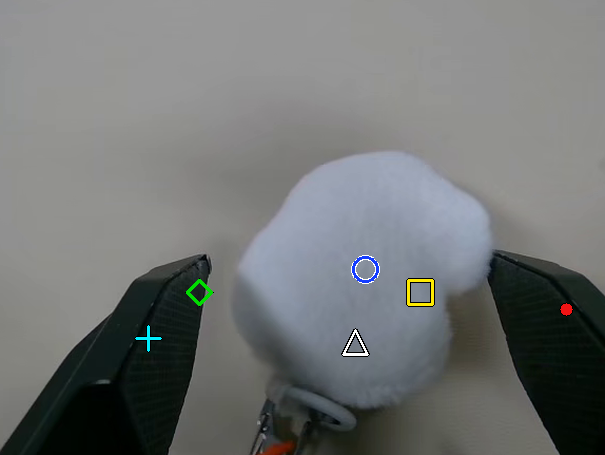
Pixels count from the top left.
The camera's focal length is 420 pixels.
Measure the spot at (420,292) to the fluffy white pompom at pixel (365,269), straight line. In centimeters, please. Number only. 1.3
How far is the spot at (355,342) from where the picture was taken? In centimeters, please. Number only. 9.2
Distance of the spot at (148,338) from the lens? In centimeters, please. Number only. 6.6
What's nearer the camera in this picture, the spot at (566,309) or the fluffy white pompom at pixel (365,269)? spot at (566,309)
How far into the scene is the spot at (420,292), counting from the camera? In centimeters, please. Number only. 9.3
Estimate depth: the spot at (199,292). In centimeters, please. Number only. 8.6
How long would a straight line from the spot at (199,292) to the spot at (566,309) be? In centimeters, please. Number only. 6.8
